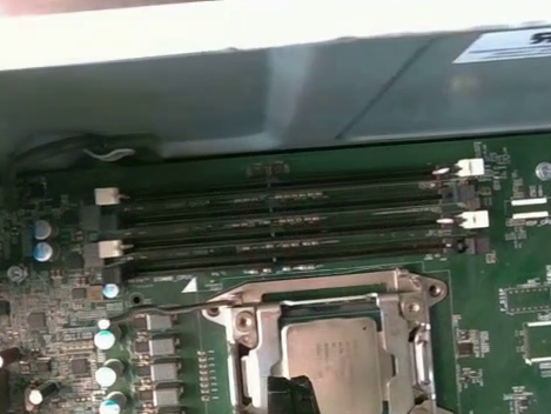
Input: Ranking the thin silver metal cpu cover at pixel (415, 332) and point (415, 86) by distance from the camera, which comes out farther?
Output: the thin silver metal cpu cover at pixel (415, 332)
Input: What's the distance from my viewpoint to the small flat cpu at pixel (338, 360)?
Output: approximately 19 cm
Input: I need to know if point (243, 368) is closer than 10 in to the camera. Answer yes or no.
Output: yes
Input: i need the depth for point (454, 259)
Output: approximately 20 cm
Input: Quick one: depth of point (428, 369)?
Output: approximately 19 cm
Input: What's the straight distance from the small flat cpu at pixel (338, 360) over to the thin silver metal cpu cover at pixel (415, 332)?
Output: approximately 3 cm
